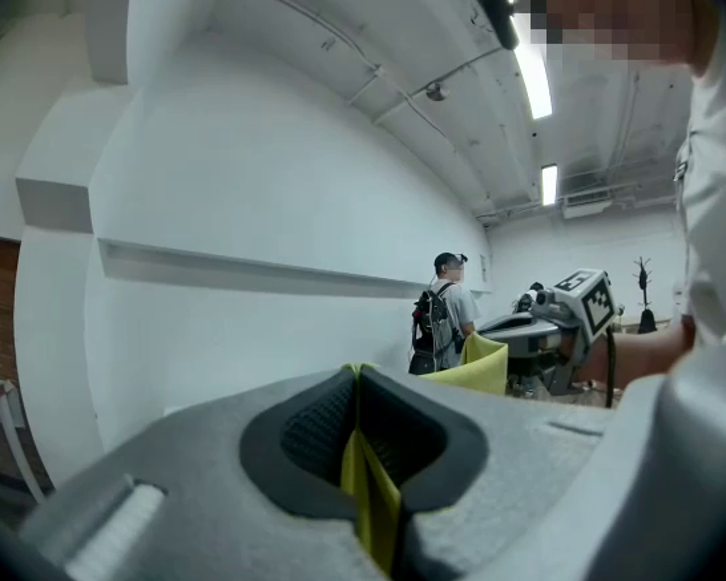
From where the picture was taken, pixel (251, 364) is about 100.6cm away.
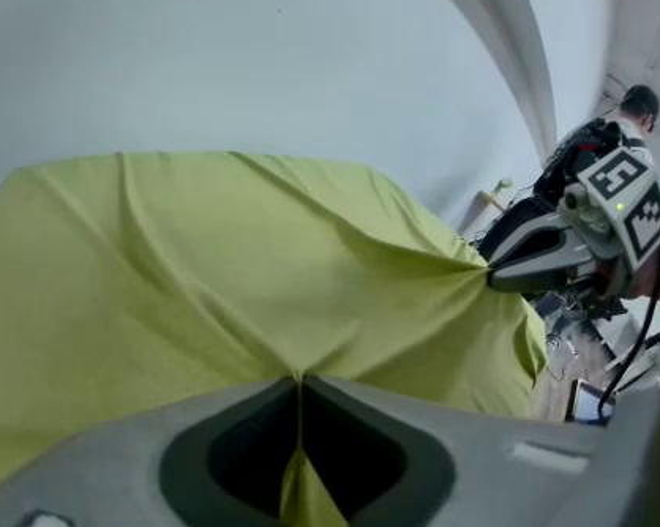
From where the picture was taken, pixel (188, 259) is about 20.4cm away.
